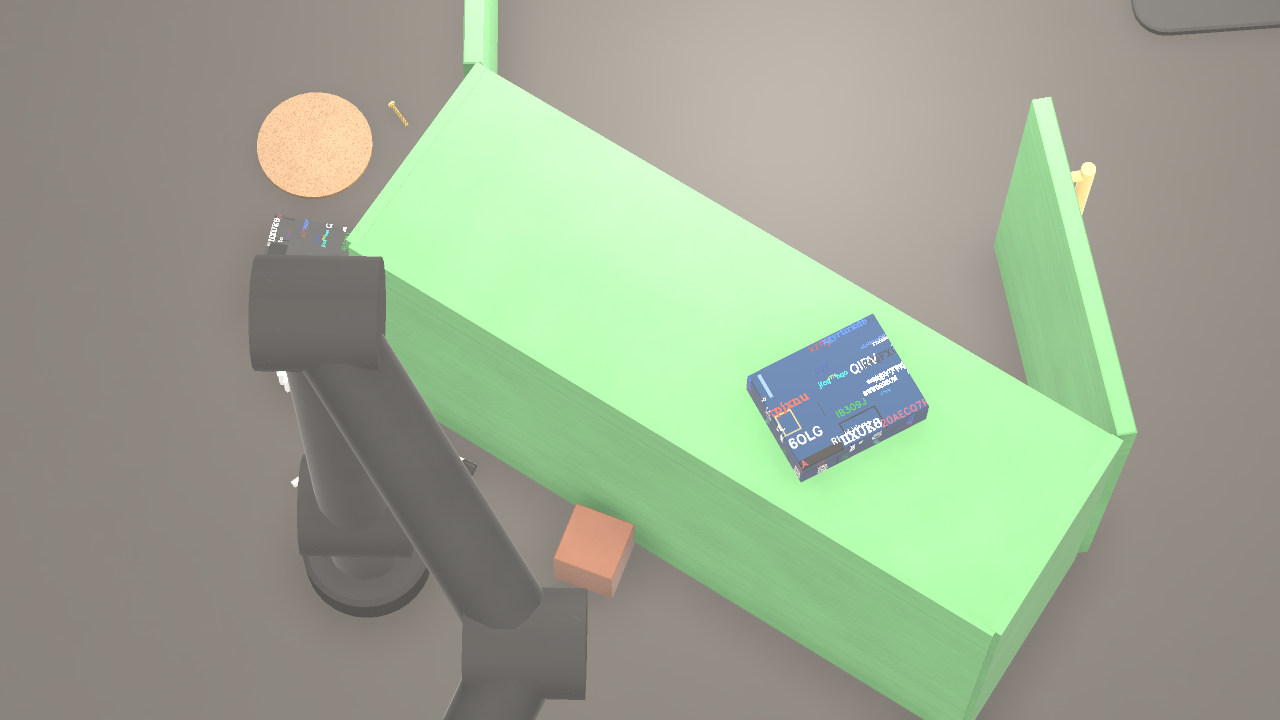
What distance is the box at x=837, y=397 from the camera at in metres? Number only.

2.23

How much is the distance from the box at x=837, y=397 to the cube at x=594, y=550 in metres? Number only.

0.30

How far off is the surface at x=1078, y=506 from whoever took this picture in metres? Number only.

2.23

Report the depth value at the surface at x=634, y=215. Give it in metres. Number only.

2.31

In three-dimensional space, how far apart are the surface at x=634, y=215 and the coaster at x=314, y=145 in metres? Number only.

0.40

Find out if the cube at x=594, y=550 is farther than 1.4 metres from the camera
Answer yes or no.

Yes

